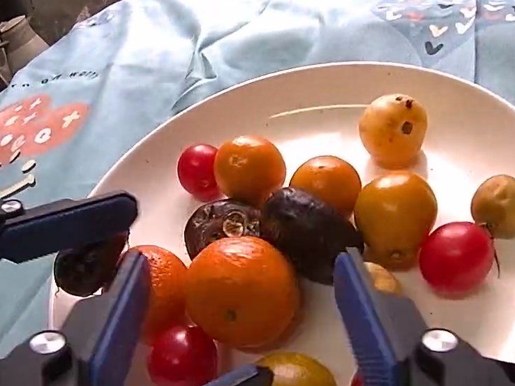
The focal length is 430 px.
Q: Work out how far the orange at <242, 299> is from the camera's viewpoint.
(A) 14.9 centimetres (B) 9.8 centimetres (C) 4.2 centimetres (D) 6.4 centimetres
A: (A) 14.9 centimetres
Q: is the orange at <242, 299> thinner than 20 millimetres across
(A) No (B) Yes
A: (A) No
